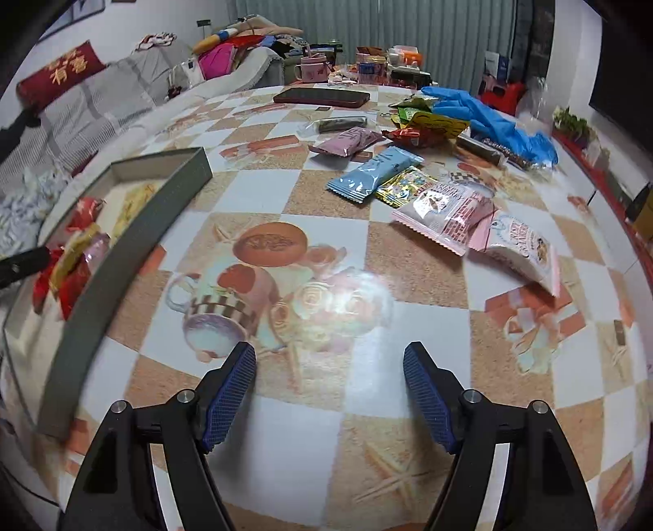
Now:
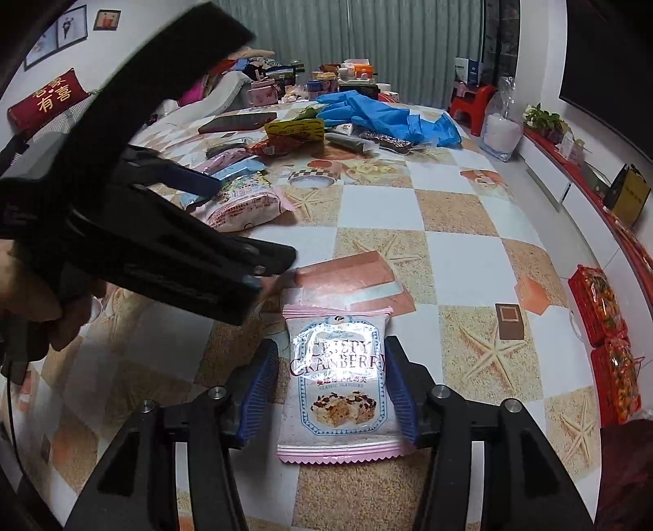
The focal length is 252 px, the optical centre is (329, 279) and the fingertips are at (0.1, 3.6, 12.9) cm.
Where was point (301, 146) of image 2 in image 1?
[439, 143]
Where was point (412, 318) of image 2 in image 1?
[585, 331]
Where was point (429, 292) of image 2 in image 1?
[588, 311]
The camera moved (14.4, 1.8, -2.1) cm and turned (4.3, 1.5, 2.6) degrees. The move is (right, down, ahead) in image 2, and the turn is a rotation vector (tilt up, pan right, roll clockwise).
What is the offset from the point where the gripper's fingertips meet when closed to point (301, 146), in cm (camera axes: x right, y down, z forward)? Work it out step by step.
In image 1: (439, 143)
Lens distortion: too large to triangulate
Depth by eye ≈ 28.5 cm
Right of the camera ≈ -3.5 cm
Down from the camera ≈ -16.7 cm
Offset = (right, down, depth) - fingertips = (-3.5, -16.7, 28.5) - (0.1, 3.6, 12.9) = (-3.6, -20.3, 15.6) cm
Between the fingers? no
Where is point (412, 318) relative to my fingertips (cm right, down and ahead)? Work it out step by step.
In image 1: (585, 331)
Lens distortion: too large to triangulate
Depth by eye ≈ 13.3 cm
Right of the camera ≈ 4.6 cm
Down from the camera ≈ 2.2 cm
Offset = (right, down, depth) - fingertips = (4.6, 2.2, 13.3) - (0.1, 3.6, 12.9) = (4.5, -1.4, 0.4) cm
Between the fingers? maybe
